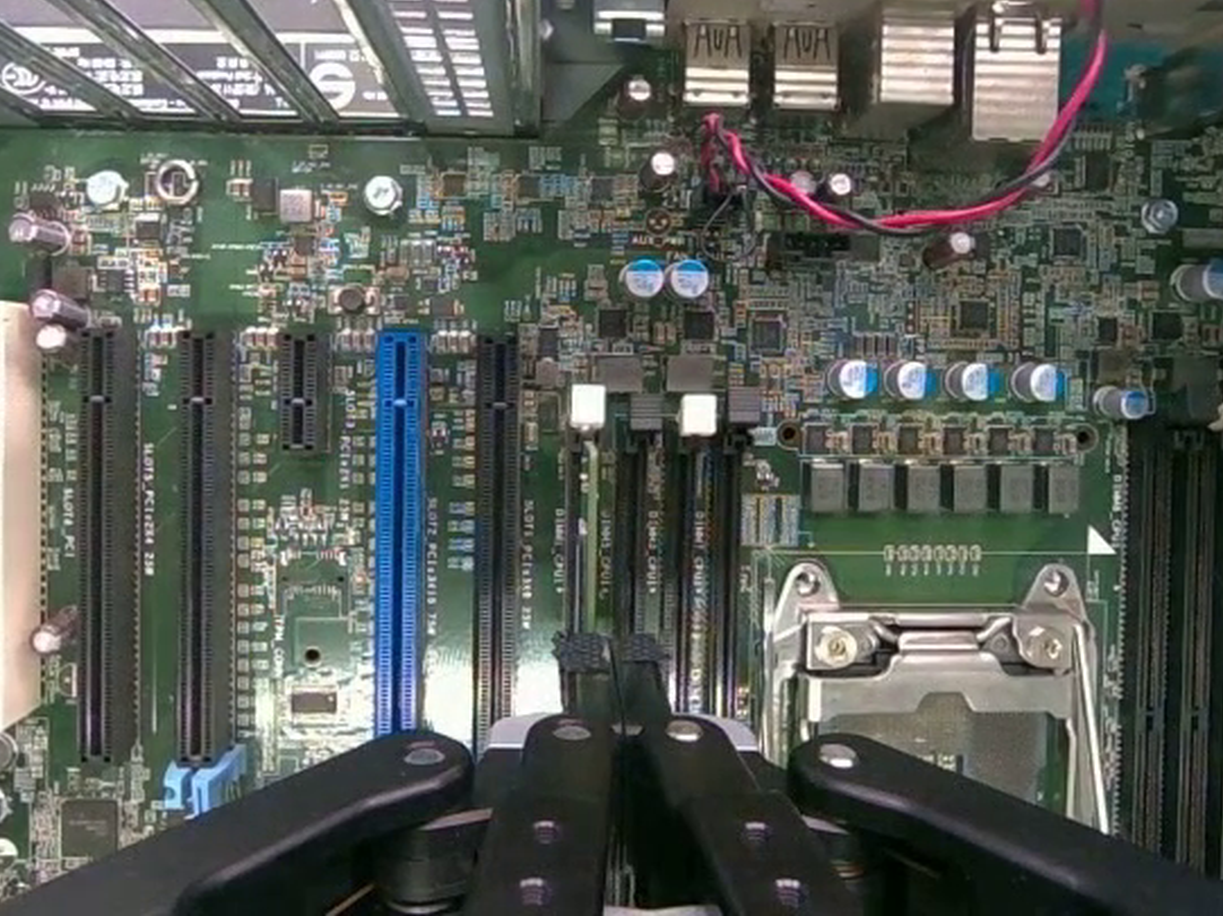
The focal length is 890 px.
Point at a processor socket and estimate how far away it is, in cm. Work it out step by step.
Position in the image: (939, 668)
Edge pixels: (767, 695), (1097, 695)
Apparent span = 1097 − 767 = 330 px
Physical span ≈ 7.2 cm
Depth = focal length × physical span / apparent span = 890 × 7.2 / 330 = 19.4 cm
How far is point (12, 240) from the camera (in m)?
0.177
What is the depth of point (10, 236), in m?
0.177
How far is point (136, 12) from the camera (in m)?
0.129
